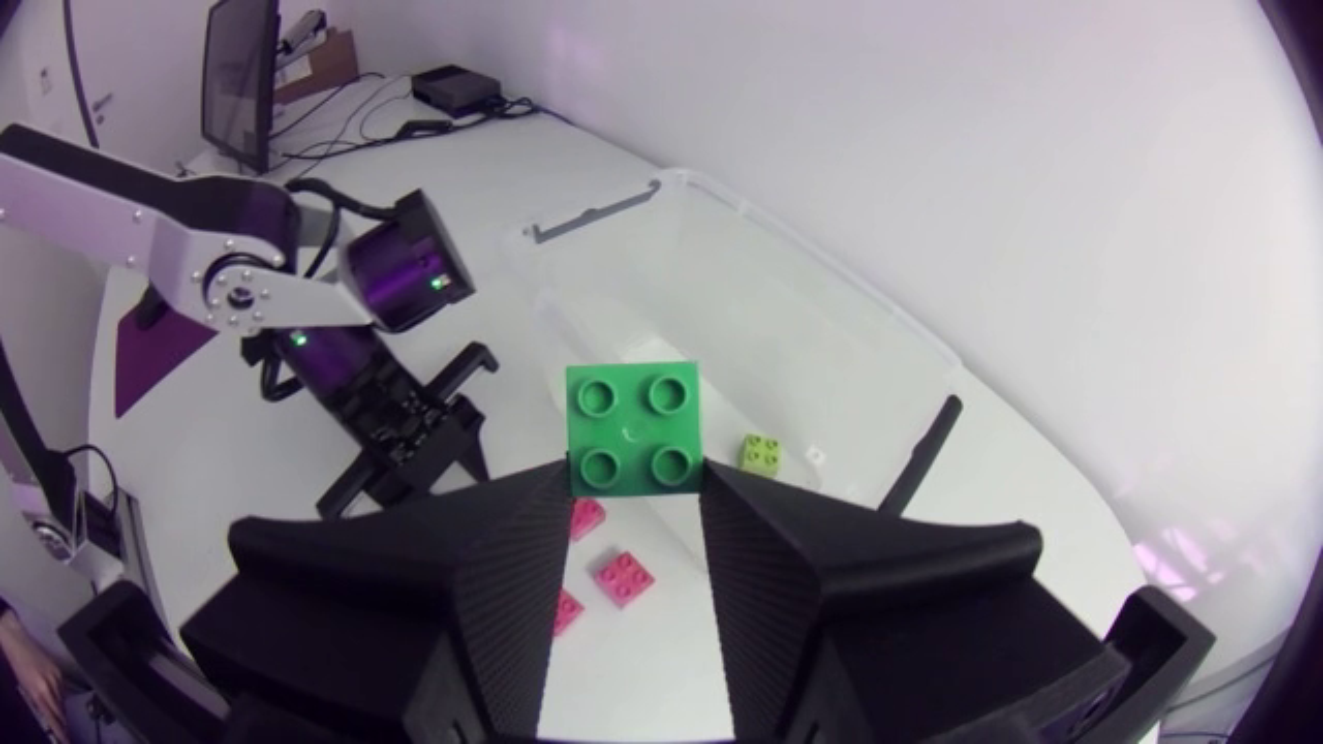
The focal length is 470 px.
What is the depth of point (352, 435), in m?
0.23
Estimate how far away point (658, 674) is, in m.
0.28
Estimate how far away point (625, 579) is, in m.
0.31
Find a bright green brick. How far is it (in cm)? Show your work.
Pixel: (635, 430)
Edges: (566, 431), (699, 427)
Span in pixels = sqrt((699 - 566)**2 + (431 - 427)**2) = 133 px
Actual span ~ 2.9 cm
Distance = focal length * actual span / span in pixels = 470 * 2.9 / 133 = 10.2 cm
